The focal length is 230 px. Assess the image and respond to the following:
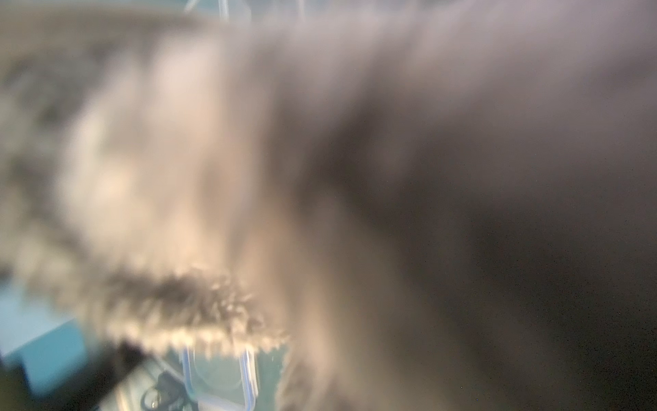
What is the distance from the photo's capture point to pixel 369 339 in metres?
0.043

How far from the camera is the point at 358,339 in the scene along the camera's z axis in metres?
0.044

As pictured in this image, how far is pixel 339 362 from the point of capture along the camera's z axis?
0.047 metres

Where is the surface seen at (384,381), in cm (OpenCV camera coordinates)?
(1.0, 3.3, 4.3)

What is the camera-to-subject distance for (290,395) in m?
0.055

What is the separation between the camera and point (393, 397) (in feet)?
0.144

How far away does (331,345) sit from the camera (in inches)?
1.91

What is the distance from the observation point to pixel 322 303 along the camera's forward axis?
0.046 m

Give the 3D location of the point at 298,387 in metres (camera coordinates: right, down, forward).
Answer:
(-0.007, 0.042, 0.054)

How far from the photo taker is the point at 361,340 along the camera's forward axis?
1.71 inches

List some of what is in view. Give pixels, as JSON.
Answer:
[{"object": "cloth", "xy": [177, 141]}]
